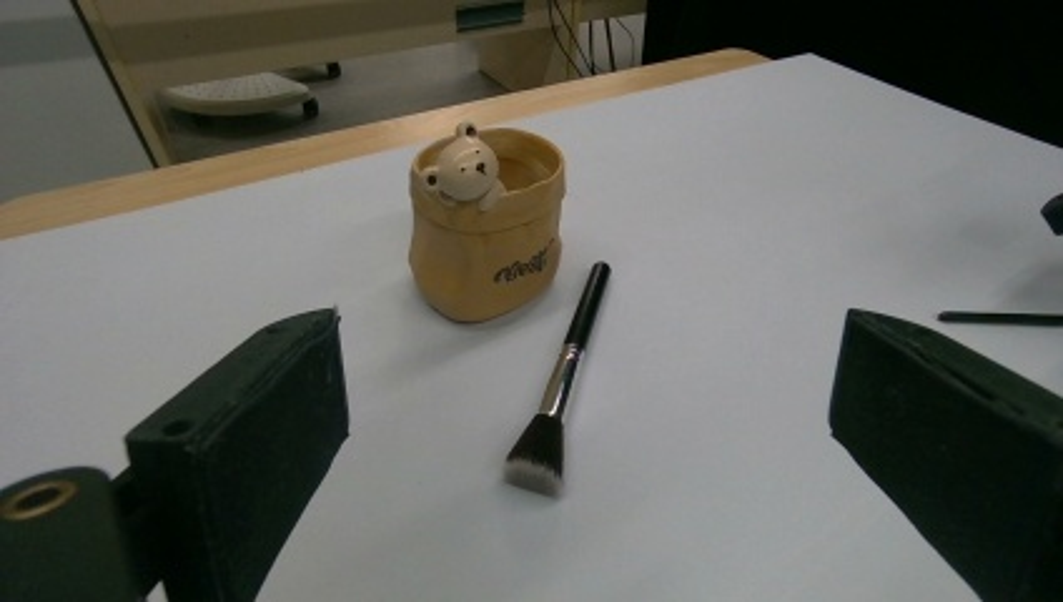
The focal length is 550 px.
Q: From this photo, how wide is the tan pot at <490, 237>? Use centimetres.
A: 7.2 cm
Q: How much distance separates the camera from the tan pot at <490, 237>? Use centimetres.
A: 26.0 cm
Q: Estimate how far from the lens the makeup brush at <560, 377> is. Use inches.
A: 10.1 in
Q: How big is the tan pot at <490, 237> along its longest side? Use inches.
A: 4.1 in
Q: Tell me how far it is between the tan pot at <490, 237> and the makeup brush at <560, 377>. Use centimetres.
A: 7.4 cm
